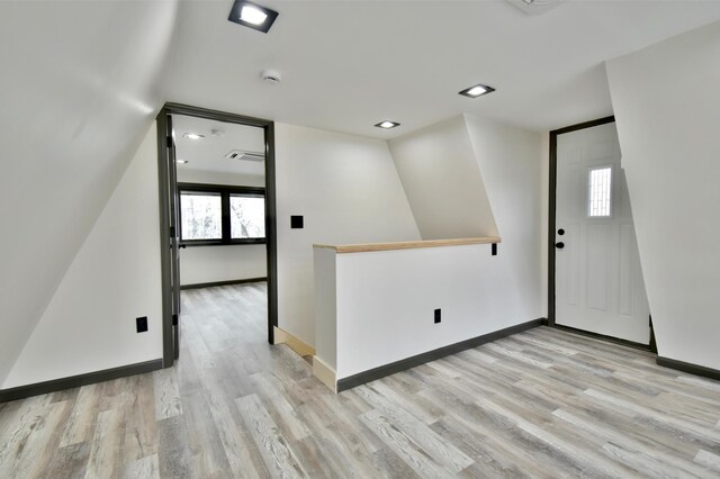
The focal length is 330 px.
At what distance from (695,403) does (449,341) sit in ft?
4.98

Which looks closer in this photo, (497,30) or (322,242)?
(497,30)

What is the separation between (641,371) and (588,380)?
1.61 ft

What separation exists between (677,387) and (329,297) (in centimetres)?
239

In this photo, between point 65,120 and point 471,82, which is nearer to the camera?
point 65,120

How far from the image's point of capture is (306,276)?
325cm

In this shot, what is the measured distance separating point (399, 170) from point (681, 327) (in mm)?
2749

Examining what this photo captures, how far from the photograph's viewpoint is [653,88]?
2002mm

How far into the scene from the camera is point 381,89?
2.36m

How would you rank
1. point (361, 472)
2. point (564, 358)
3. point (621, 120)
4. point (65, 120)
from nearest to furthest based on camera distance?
point (65, 120)
point (361, 472)
point (621, 120)
point (564, 358)

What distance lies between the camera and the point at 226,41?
1714 mm

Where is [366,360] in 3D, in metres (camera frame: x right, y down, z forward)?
(0.04, 0.85, 2.35)

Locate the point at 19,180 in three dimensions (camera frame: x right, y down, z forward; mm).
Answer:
(-929, -161, 911)

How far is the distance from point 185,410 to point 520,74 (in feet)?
9.73

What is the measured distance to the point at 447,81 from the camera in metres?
2.25

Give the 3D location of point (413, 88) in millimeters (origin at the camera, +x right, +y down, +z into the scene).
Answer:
(377, -1067, 2352)

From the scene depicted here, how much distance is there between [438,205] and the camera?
3.65 m

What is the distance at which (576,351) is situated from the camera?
2.89m

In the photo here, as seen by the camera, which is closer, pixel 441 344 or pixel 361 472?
pixel 361 472

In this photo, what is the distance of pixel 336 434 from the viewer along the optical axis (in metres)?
1.77

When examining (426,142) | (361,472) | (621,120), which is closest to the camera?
(361,472)

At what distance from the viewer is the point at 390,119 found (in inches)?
120

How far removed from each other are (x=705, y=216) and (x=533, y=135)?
1.79 m
